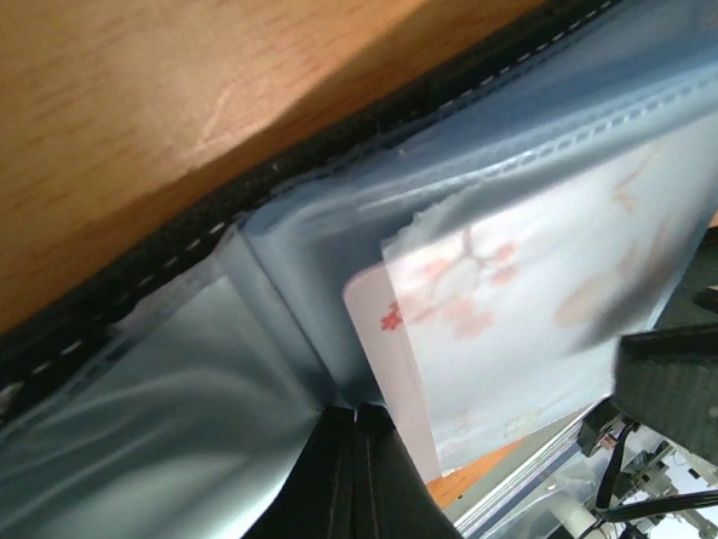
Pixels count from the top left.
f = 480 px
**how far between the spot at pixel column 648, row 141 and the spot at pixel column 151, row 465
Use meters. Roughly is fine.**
around 0.08 meters

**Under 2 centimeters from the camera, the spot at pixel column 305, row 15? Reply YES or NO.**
NO

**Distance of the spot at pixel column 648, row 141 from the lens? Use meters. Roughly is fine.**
around 0.06 meters

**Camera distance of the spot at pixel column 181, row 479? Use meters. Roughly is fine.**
around 0.07 meters

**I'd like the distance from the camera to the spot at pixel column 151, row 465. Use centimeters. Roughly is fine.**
around 6 centimeters

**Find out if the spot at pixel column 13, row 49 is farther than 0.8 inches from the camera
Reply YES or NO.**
YES

